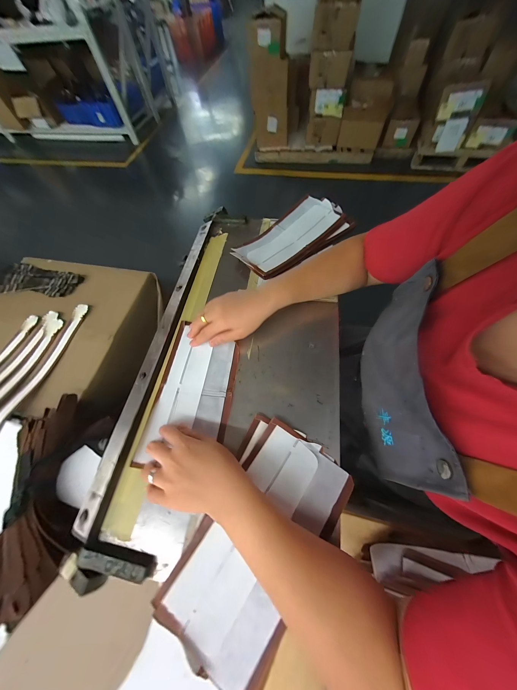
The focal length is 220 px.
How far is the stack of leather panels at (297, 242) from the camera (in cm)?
44.5
